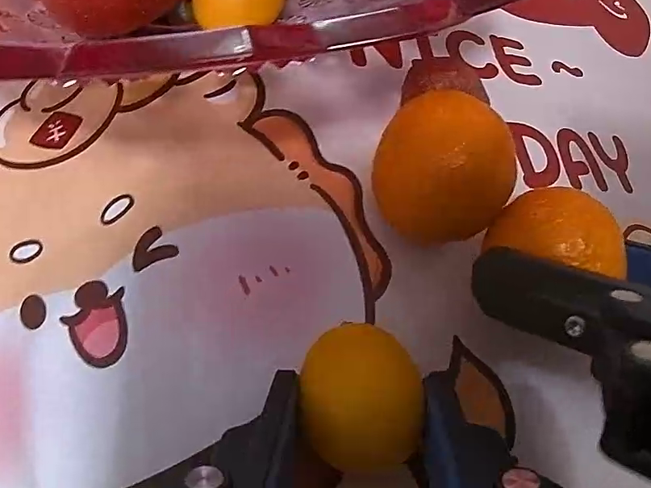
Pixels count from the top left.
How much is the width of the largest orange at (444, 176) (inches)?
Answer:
1.5 in.
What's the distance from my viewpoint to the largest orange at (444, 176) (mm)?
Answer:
127 mm.
